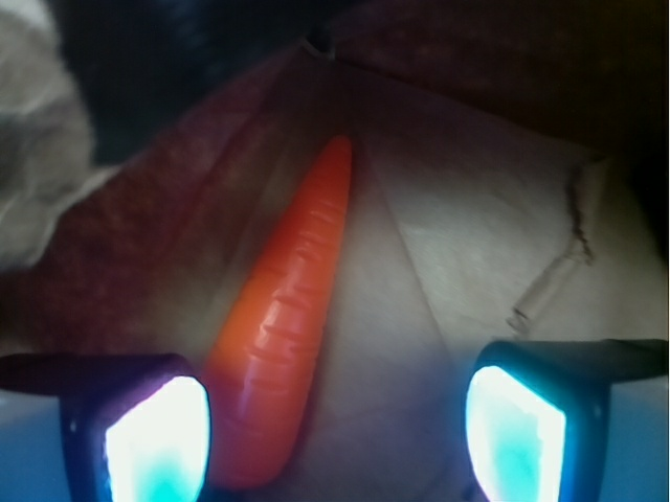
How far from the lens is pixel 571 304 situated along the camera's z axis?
9.2cm

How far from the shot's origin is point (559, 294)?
93mm
